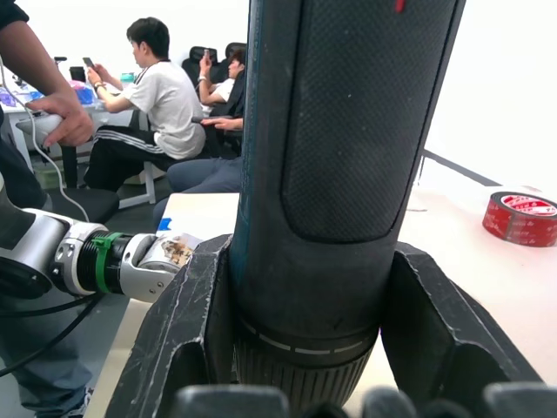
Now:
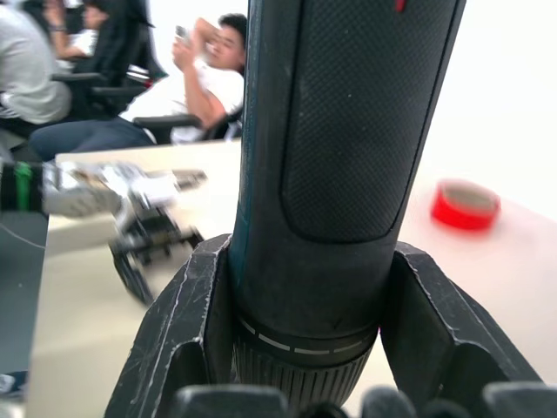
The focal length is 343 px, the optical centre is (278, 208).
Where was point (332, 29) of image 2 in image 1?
on the gripper
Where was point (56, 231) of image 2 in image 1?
hidden
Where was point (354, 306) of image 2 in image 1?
on the gripper
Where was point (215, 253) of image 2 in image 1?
on the gripper
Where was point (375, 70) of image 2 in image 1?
on the gripper
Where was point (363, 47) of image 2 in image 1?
on the gripper
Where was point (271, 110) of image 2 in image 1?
on the gripper
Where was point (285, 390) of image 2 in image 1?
on the gripper
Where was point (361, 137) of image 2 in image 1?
on the gripper
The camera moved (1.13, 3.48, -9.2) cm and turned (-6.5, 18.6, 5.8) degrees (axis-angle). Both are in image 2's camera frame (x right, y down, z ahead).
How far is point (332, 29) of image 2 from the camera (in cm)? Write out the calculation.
Match in image 1: it moves with the camera, so can't triangulate
Estimated depth ≈ 5.0 cm
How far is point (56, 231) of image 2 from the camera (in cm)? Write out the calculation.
Match in image 1: hidden, so can't triangulate
Estimated depth ≈ 43.8 cm
